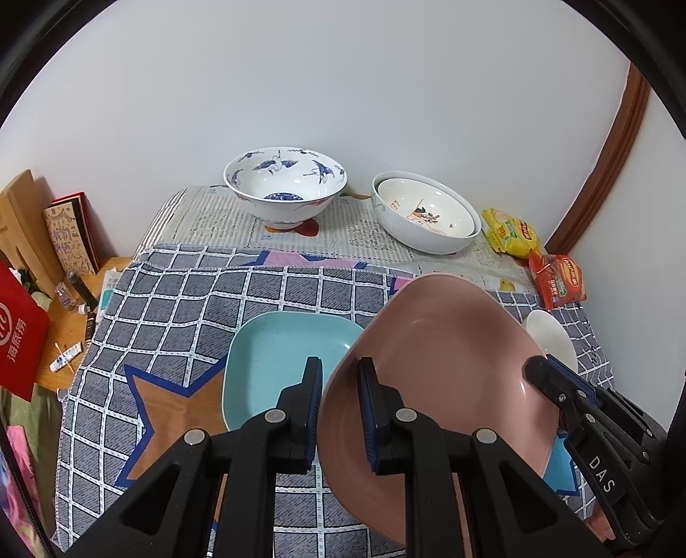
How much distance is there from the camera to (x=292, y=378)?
0.802 feet

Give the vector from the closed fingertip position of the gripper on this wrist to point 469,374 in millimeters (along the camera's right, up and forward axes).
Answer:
(83, -13, 18)

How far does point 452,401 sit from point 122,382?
0.284 m

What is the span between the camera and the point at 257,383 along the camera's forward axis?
23.4cm

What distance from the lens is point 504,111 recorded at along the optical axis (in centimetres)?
34.5

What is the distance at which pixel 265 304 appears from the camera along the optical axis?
285 millimetres

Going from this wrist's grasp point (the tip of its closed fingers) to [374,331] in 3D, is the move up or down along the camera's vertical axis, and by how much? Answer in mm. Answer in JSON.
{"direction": "up", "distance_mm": 19}

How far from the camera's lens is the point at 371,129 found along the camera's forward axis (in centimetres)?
39.4

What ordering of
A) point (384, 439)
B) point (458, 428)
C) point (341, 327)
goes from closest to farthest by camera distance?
point (384, 439), point (458, 428), point (341, 327)

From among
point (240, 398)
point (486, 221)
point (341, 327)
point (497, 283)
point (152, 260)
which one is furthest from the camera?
point (486, 221)

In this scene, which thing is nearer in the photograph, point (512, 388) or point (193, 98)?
point (512, 388)

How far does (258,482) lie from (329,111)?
18.77 inches

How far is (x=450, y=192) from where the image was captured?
45.1 centimetres

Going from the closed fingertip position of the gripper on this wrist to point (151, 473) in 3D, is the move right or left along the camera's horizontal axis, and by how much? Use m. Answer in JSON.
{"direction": "left", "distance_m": 0.050}

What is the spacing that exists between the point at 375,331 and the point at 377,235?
1.047 ft

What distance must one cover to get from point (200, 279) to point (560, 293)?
1.978 ft

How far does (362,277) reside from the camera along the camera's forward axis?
1.096ft

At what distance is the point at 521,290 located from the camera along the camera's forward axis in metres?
0.407

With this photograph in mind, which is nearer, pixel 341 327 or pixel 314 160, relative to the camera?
pixel 341 327

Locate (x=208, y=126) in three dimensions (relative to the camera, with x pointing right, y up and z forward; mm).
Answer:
(-228, 303, 349)

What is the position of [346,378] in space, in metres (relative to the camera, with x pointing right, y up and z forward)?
(0.004, -0.035, 0.114)

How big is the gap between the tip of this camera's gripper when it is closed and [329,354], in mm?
134

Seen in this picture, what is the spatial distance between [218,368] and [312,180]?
0.335 meters

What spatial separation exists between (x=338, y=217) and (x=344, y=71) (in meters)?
0.260

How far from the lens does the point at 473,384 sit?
14.6cm

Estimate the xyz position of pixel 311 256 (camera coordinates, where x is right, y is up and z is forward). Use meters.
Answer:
(-0.037, 0.057, 0.348)

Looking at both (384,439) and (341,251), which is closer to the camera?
(384,439)
